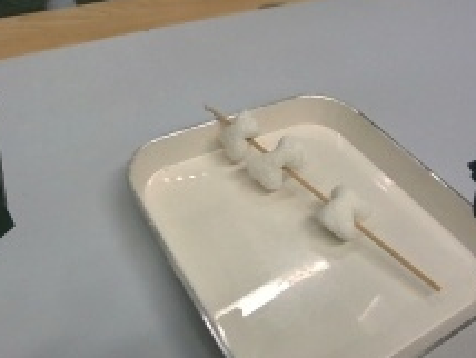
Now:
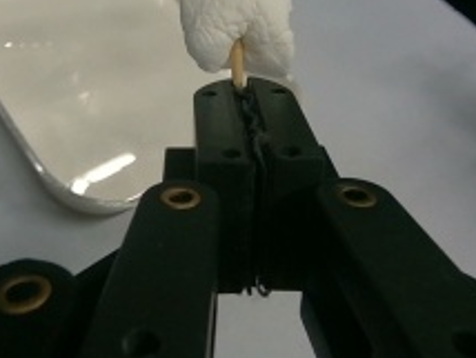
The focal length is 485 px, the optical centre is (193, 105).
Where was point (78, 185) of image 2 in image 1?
out of view
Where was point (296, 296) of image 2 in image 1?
out of view
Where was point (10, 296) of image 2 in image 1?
on the gripper
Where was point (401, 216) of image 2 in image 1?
on the gripper
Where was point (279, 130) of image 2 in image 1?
on the gripper
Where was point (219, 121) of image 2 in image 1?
on the gripper
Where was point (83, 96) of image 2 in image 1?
[272, 272]
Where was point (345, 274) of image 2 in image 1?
on the gripper
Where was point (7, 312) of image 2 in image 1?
on the gripper
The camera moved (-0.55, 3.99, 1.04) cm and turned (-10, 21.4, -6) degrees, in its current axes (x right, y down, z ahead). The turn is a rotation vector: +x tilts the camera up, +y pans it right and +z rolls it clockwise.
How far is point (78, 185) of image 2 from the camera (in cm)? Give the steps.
Match in image 1: out of view, so can't triangulate
Estimated depth ≈ 18.9 cm
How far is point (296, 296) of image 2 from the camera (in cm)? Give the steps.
Match in image 1: out of view, so can't triangulate
Estimated depth ≈ 19.6 cm
